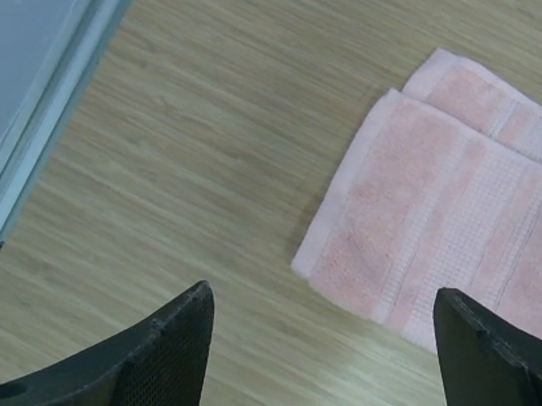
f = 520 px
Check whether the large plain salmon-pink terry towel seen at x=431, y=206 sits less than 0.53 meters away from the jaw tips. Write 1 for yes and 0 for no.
1
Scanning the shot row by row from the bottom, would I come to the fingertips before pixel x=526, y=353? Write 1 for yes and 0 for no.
0
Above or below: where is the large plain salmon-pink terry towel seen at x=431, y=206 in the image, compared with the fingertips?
above
